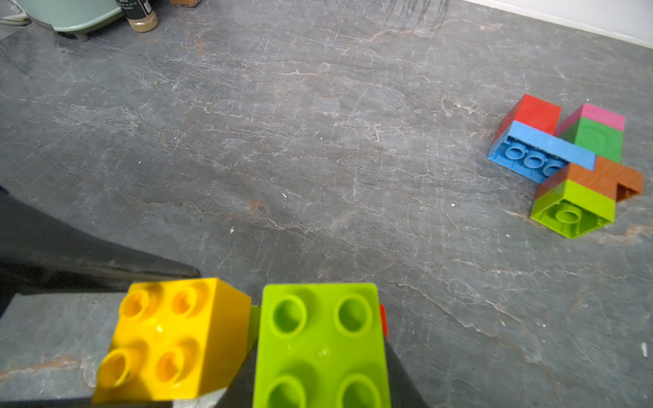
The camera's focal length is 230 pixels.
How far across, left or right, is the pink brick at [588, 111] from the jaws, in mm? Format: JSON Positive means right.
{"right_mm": 241}
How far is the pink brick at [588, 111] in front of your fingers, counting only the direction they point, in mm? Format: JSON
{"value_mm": 158}
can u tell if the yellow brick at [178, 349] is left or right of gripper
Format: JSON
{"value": "left"}
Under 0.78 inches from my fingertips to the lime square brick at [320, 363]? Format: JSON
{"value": false}
